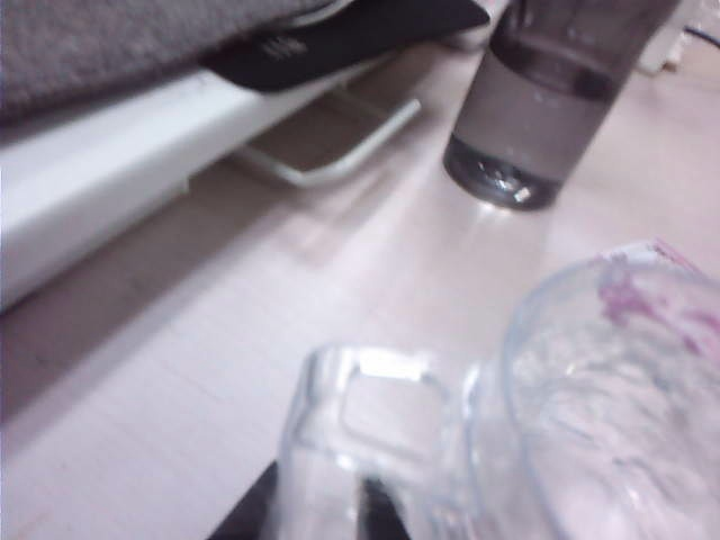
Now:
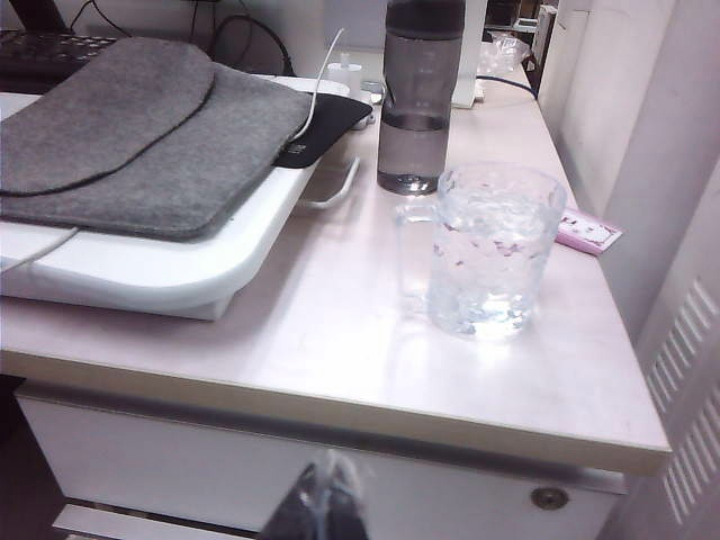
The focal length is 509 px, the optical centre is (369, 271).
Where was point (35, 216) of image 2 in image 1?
out of view
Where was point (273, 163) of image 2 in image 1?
[201, 61]
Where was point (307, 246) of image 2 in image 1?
[229, 254]
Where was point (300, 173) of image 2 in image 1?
[249, 100]
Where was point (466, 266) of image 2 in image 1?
out of view
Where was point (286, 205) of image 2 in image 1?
[148, 172]
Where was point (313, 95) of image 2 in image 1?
out of view
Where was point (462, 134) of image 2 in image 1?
[627, 118]
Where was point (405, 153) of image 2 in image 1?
[507, 123]
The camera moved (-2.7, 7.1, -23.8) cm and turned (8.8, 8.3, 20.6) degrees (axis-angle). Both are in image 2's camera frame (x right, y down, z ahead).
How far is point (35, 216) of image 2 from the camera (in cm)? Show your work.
Match in image 1: out of view, so can't triangulate
Estimated depth ≈ 32.6 cm
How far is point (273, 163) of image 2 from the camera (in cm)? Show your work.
Match in image 1: (201, 61)
Lens distortion: small
Without the rotation = (201, 61) rotated by (-8.8, -8.3, -20.6) degrees = (72, 221)
Parallax in x = 72 - 273 = -201 px
Pixels from centre = 72 - 369 = -297 px
Depth = (focal length * move right - pixels from centre * move ahead) / parallax = (509 * (-2.7) - (-297) * (-23.8)) / (-201) = (-1374.3 - 7068.6) / (-201) = -8442.9 / (-201) = 42.0 cm
